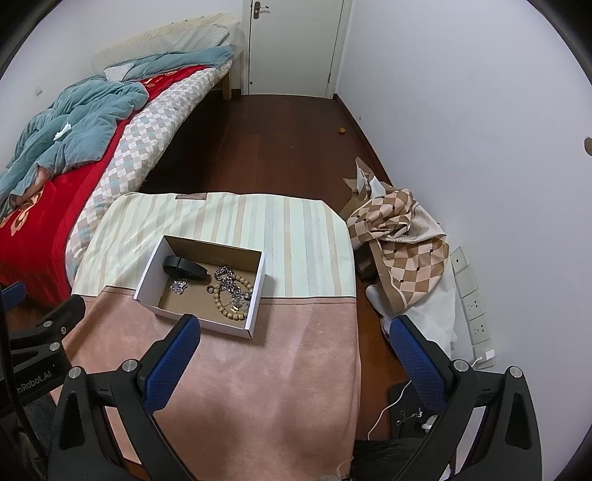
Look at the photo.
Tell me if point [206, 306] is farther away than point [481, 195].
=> no
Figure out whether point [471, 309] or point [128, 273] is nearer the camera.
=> point [128, 273]
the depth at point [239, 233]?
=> approx. 0.428 metres
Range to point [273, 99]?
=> approx. 1.814 metres
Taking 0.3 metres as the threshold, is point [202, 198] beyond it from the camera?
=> yes
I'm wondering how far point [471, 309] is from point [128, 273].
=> approx. 0.950 metres
